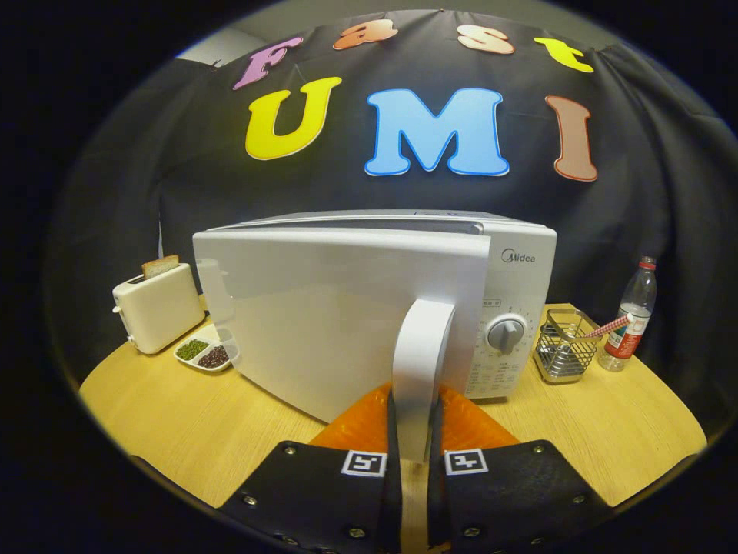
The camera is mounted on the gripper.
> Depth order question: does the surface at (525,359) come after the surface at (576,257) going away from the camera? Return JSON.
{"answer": false}
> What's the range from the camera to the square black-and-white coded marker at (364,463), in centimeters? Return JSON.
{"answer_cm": 6.2}
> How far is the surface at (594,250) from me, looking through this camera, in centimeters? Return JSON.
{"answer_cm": 44.0}
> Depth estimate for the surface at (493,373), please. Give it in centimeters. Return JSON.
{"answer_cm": 22.9}
